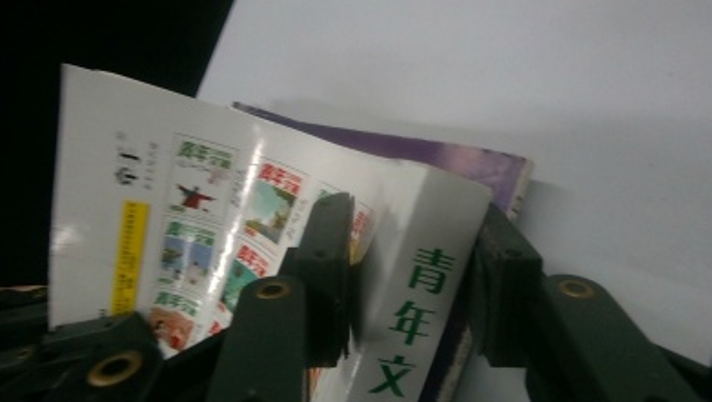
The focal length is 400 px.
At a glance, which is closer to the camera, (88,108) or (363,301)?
(363,301)

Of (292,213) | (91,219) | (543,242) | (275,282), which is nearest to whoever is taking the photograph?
(275,282)

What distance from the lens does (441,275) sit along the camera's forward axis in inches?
3.22

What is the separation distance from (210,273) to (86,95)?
8.6cm

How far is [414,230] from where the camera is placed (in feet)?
0.259

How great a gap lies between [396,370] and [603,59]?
110 millimetres

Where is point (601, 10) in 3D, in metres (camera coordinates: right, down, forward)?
(0.079, -0.061, 0.123)

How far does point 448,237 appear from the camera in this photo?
0.081 m

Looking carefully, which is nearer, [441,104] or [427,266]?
[427,266]

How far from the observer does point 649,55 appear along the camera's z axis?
4.34 inches

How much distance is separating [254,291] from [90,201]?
0.136 meters

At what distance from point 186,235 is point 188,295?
0.029 m

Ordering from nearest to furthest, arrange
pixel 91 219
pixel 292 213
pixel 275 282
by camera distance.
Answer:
pixel 275 282 < pixel 292 213 < pixel 91 219

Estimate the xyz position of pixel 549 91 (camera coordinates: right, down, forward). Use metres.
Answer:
(0.064, -0.036, 0.129)

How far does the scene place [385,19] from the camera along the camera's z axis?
202 mm

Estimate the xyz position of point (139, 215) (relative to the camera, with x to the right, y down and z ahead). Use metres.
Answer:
(-0.093, 0.006, 0.173)

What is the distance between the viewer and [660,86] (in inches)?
4.20

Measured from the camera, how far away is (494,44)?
150mm

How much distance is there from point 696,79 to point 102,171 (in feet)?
0.668

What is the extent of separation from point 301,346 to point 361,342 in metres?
0.029

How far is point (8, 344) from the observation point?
0.195 meters

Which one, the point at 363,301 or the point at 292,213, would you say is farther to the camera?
the point at 292,213

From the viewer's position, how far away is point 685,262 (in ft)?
0.308
